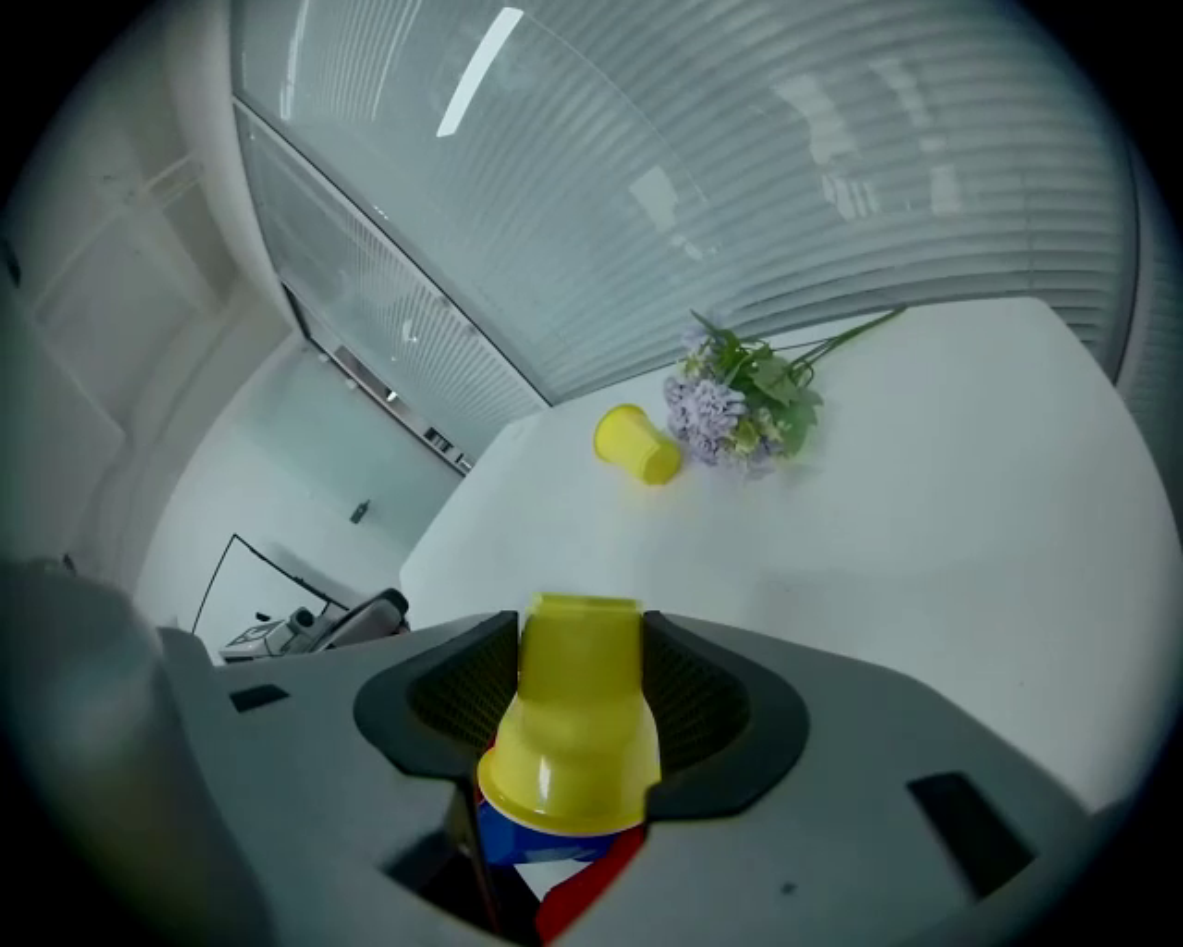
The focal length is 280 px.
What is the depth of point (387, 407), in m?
2.01
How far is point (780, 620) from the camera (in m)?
0.14
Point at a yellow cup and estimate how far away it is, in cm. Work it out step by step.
Position in the image: (631, 442)
Endpoints: (604, 418), (668, 479)
Size in the image = √((668 − 604)² + (479 − 418)²) = 88 px
Real size ≈ 9.4 cm
Distance from the camera = focal length × real size ÷ size in the image = 280 × 9.4 ÷ 88 = 29.9 cm
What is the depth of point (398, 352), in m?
0.95
